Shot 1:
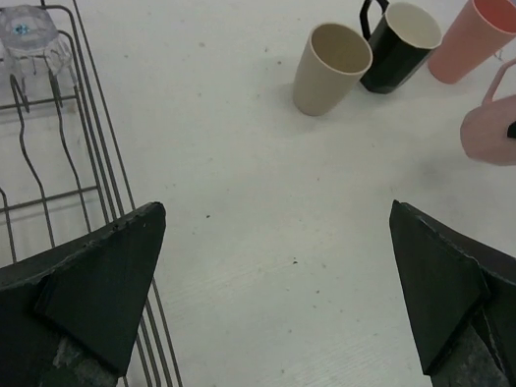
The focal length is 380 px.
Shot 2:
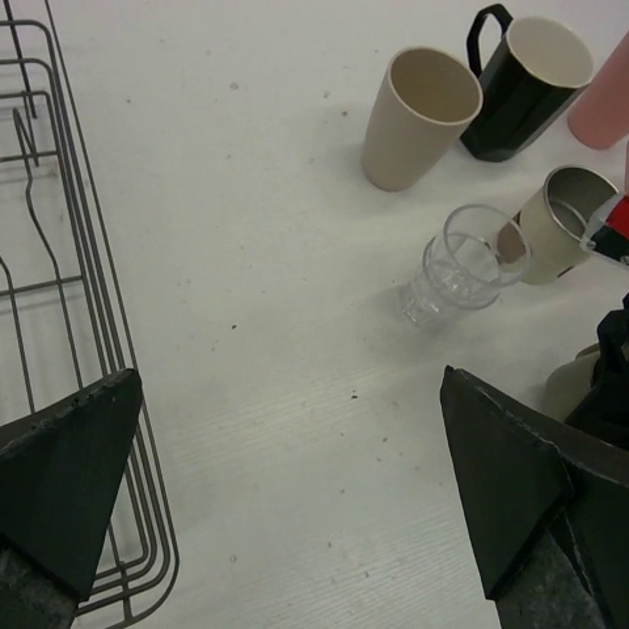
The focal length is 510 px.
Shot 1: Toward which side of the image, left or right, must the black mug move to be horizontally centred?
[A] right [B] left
B
